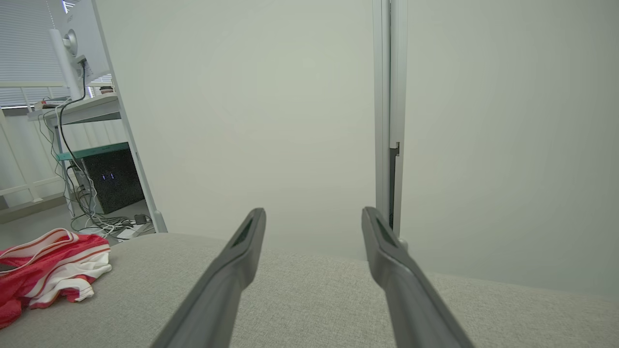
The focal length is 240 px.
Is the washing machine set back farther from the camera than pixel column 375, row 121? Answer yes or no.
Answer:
Washing machine not found.
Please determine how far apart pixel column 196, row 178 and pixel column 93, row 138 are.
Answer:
2586 millimetres.
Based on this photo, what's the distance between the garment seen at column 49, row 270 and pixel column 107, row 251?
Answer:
96 millimetres.
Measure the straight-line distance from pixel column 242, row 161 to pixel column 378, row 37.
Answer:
508 millimetres.
